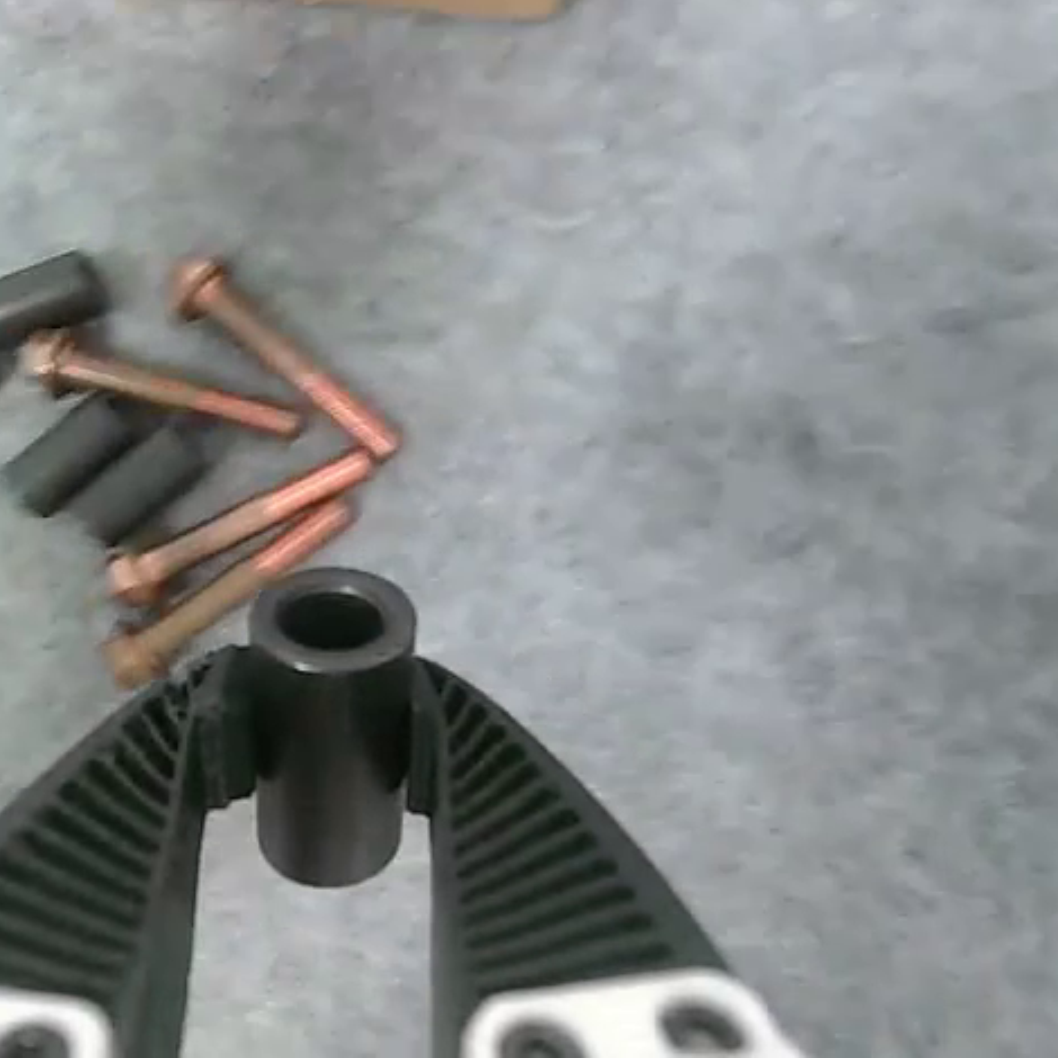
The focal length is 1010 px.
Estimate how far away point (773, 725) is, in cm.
26.0
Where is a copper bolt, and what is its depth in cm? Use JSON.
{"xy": [138, 658], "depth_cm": 25.9}
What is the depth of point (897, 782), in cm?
25.6
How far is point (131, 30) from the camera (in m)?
0.290
